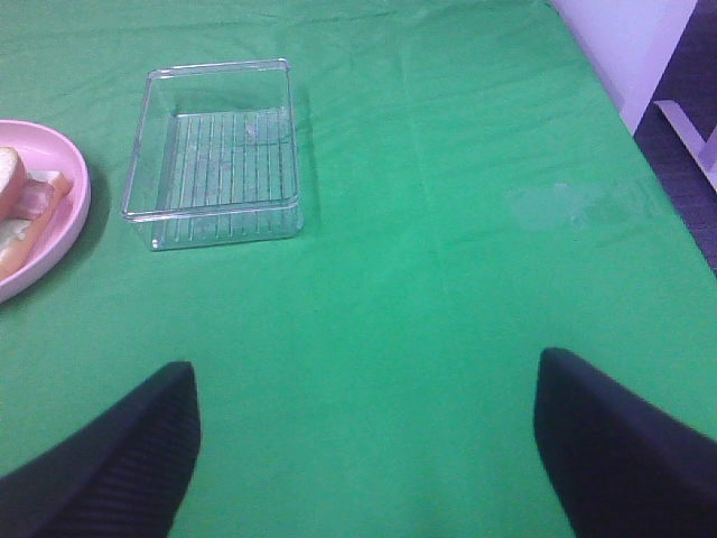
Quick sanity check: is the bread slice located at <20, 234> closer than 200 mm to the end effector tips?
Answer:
Nope
